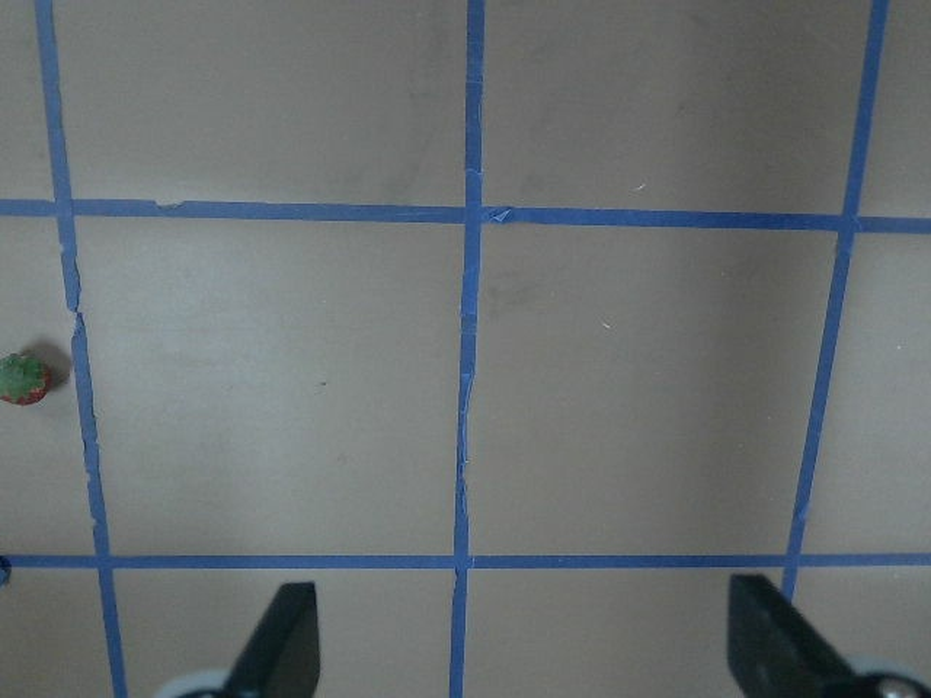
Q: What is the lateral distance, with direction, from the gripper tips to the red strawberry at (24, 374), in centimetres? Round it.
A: Left: 28 cm.
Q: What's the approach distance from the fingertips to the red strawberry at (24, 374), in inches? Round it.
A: Approximately 9 in.
